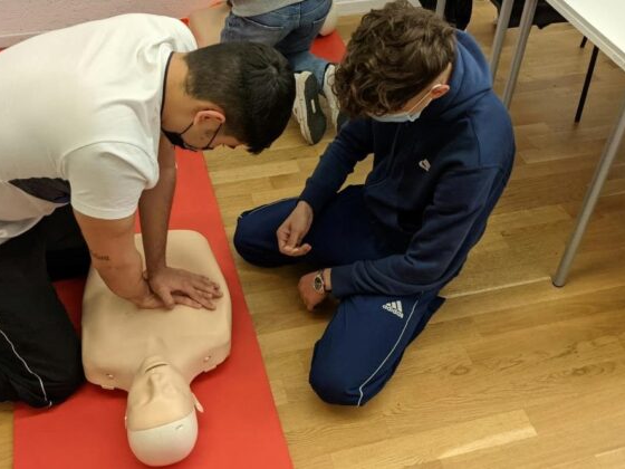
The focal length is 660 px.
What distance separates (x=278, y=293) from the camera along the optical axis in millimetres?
1672

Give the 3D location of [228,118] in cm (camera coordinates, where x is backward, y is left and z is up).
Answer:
(-105, 13, 18)

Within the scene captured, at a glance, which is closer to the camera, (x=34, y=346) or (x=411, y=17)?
(x=411, y=17)

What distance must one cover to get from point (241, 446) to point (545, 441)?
64 centimetres

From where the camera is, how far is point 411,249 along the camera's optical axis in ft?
4.56

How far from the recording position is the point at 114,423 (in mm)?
1384

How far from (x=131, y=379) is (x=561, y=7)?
1.22m

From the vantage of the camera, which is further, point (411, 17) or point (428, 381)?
point (428, 381)

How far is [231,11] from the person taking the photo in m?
2.11

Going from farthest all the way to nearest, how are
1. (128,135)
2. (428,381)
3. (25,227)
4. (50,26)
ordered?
(50,26) → (428,381) → (25,227) → (128,135)

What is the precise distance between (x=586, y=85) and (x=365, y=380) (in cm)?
131

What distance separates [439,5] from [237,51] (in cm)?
124

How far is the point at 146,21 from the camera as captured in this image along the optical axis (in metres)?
1.15

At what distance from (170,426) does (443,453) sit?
0.56 metres

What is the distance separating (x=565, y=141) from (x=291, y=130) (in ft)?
2.89

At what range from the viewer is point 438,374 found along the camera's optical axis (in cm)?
152

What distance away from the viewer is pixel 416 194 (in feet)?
4.63

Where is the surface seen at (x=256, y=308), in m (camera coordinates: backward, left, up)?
(-1.63, 0.14, -0.18)

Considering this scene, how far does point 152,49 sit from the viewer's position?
1089 mm

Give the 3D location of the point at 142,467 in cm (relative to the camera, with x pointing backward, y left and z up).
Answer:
(-131, 34, -46)

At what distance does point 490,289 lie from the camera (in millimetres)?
1708

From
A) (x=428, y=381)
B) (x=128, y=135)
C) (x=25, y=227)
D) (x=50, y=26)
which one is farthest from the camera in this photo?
(x=50, y=26)

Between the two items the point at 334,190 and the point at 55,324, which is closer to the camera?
the point at 55,324
